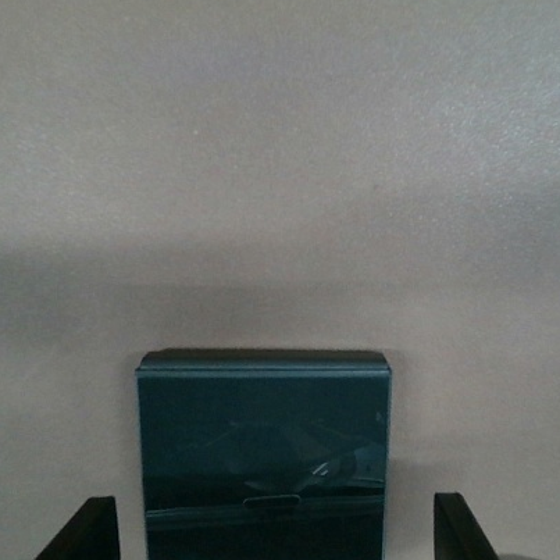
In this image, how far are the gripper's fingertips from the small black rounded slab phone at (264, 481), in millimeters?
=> 13 millimeters
